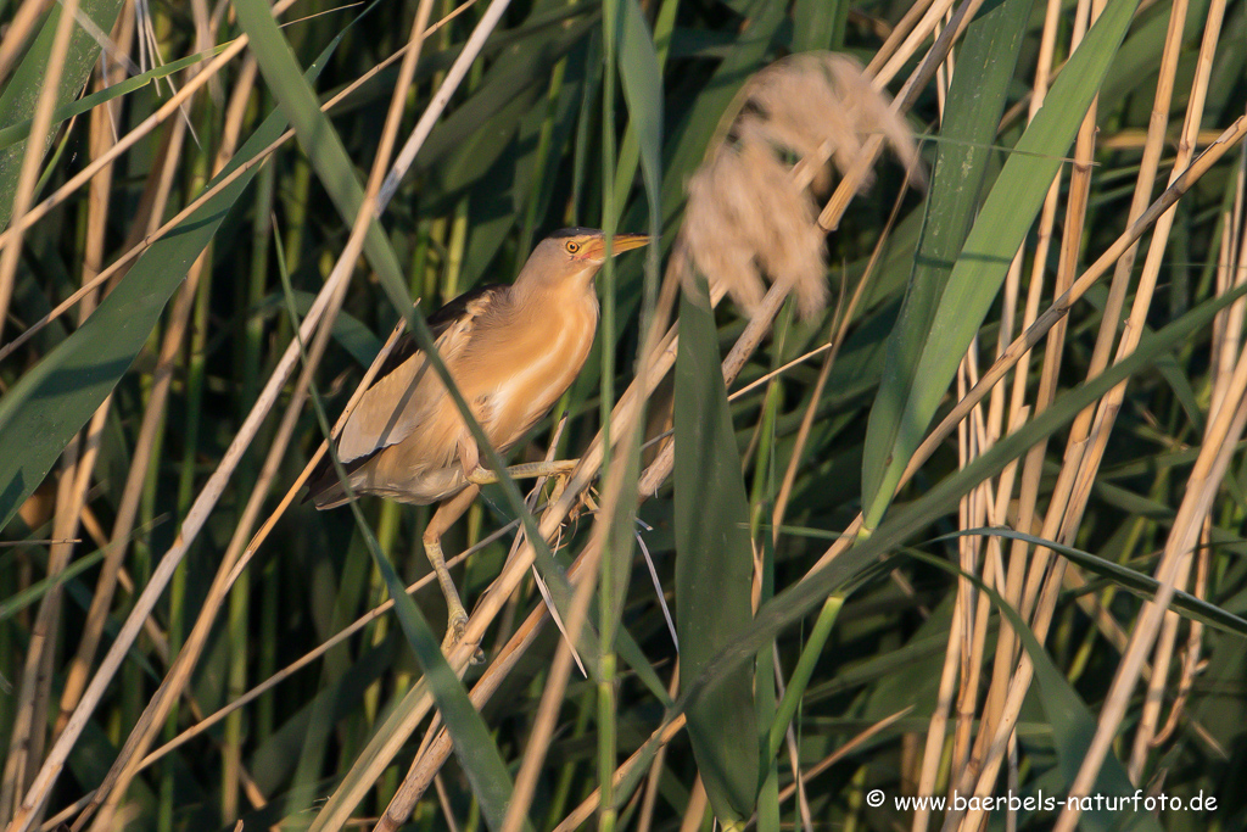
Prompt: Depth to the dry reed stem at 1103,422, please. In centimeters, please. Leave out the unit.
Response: 93.2

